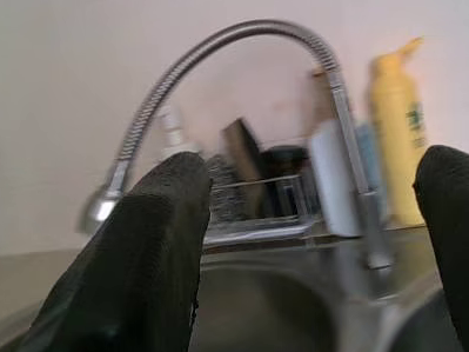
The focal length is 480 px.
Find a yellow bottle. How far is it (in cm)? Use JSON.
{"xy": [397, 110], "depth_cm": 49.6}
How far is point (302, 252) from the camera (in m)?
0.56
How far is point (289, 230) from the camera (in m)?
0.57
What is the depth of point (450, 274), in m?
0.08
